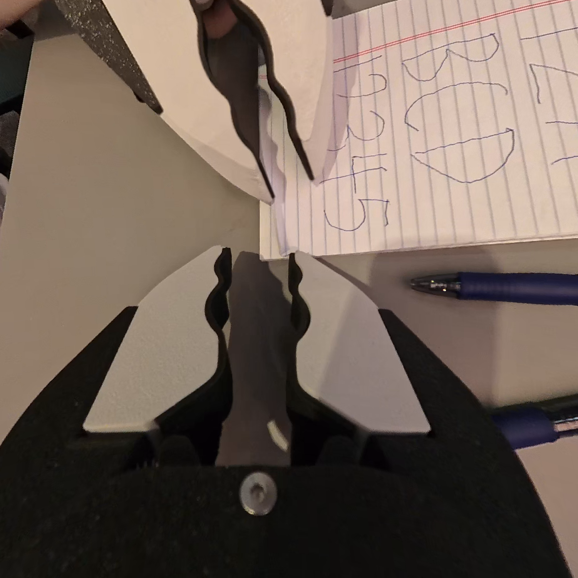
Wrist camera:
more distant of the point at column 241, row 176 / the point at column 135, row 128:
the point at column 135, row 128
real distance the point at column 552, row 253 to the point at column 541, row 42:
0.09 m
d(the point at column 452, row 297, the point at column 515, row 218):
0.04 m
sensor-to-point at column 13, row 138 distance:
1.19 m
the point at column 515, row 218 camera distance:
0.13 m
the point at column 452, row 297 camera depth:
0.13 m
the point at column 552, row 253 distance from lens:
0.13 m
